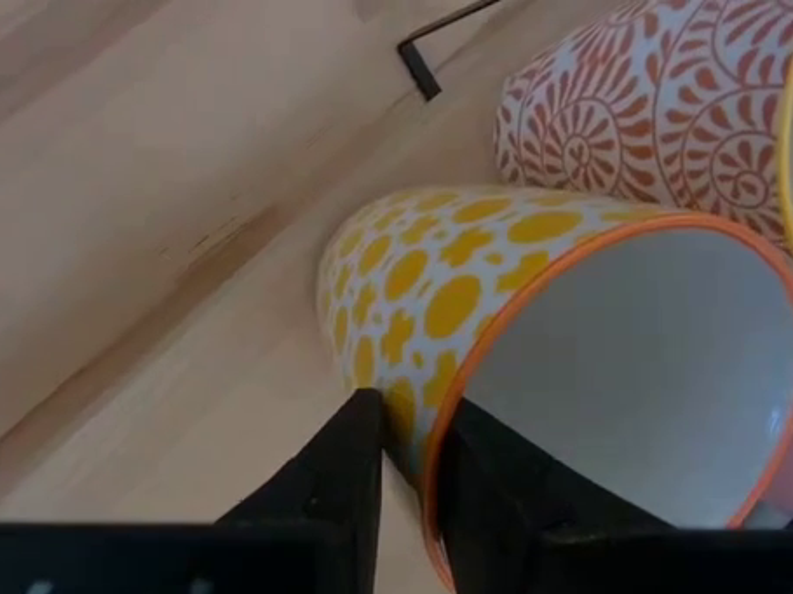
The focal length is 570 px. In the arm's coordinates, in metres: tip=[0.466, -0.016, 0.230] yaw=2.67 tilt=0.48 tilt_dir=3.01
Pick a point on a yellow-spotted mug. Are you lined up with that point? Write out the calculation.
Yellow-spotted mug: pixel (528, 331)
Where the gripper would land: (267, 327)
Gap right in the picture ≈ 0.055 m
Gap up in the picture ≈ 0.007 m
Picture right, in the arm's axes = (cos(yaw), sin(yaw)) = (cos(2.67), sin(2.67)) = (-0.891, 0.454)
Picture up, in the arm's axes = (-sin(yaw), cos(yaw)) = (-0.454, -0.891)
Move = gap right × picture right + gap up × picture up = 0.055 × (-0.891, 0.454) + 0.007 × (-0.454, -0.891) = (-0.052, 0.019) m
New position = tip + move = (0.466, -0.016) + (-0.052, 0.019) = (0.414, 0.003) m
Distance to move = √((-0.052)² + 0.019²) = 0.055 m
Lined up (within 0.02 m)? 0.055 ≥ 0.02, so no
